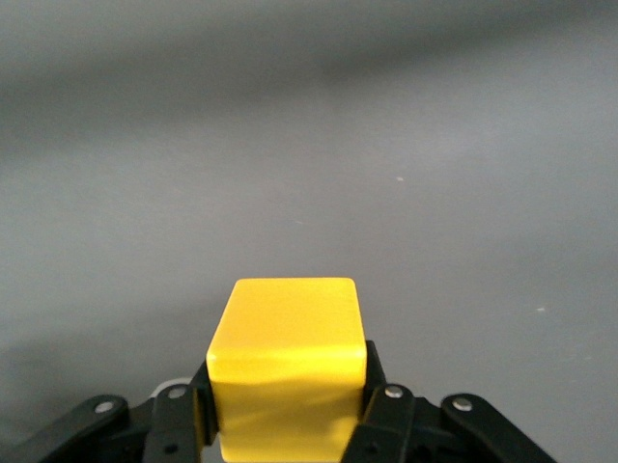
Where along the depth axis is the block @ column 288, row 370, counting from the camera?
0.113 metres
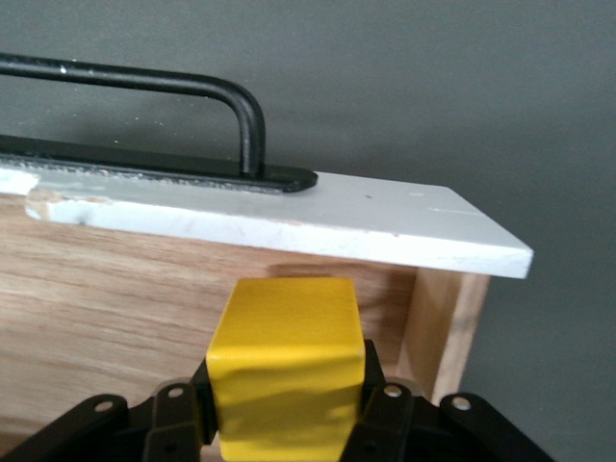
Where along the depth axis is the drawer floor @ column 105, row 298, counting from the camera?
0.182 metres
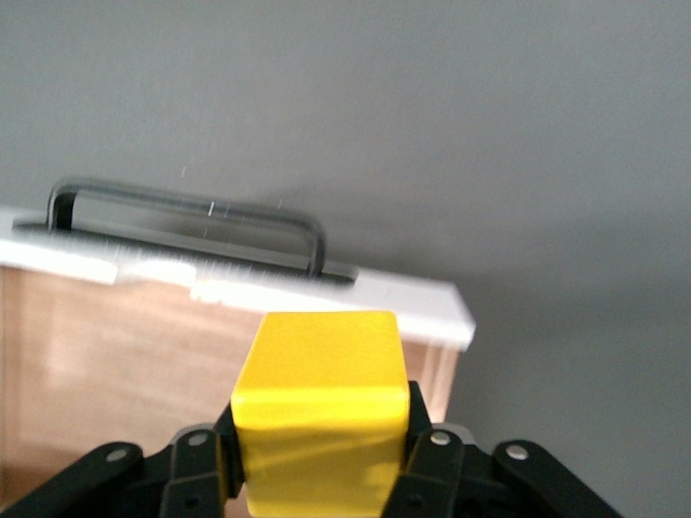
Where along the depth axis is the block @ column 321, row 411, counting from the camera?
0.112 metres
